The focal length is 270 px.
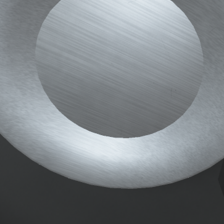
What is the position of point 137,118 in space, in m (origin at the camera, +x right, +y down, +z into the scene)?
(0.024, 0.006, 0.249)

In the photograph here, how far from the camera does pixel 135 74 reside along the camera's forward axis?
225 millimetres

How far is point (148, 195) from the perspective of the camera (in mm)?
313

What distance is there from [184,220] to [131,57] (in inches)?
9.00

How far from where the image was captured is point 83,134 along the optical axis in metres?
0.27

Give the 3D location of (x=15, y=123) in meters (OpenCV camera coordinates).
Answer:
(-0.088, 0.011, 0.254)

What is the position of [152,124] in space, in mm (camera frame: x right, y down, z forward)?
(39, 12, 251)

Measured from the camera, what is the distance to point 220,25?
0.19 metres

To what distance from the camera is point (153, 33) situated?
204 mm

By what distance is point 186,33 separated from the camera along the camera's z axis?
0.657 ft

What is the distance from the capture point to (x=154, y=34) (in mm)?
204

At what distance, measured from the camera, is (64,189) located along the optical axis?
0.33m

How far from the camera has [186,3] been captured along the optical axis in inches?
7.35
